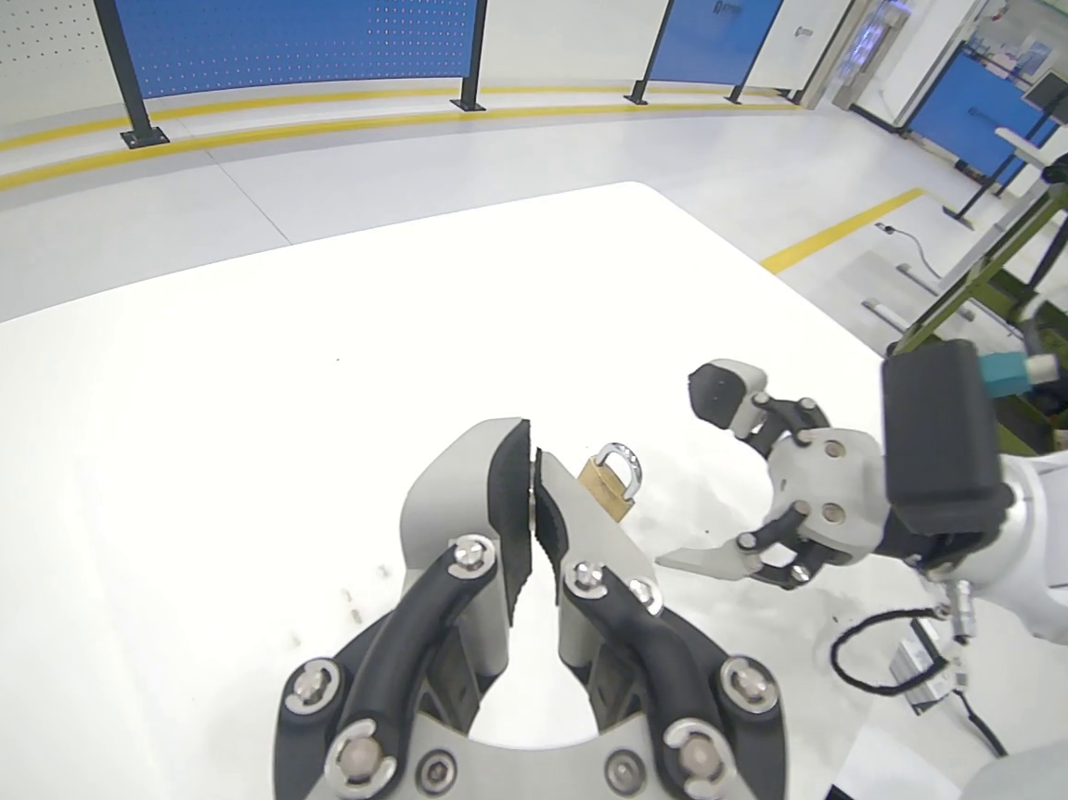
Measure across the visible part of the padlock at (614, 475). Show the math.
True size ≈ 3.9 cm
Endpoints: (596, 455), (634, 498)
Size in pixels = √((634 - 596)² + (498 - 455)²) = 57 px
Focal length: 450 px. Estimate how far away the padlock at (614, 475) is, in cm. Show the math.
Depth = focal length · true size / size in pixels = 450 · 3.9 / 57 = 30.8 cm
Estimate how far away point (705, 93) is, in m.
3.445
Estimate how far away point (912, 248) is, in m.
2.783
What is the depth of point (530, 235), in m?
0.507
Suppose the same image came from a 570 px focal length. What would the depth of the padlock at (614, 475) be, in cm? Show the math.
Depth = focal length · true size / size in pixels = 570 · 3.9 / 57 = 39.0 cm
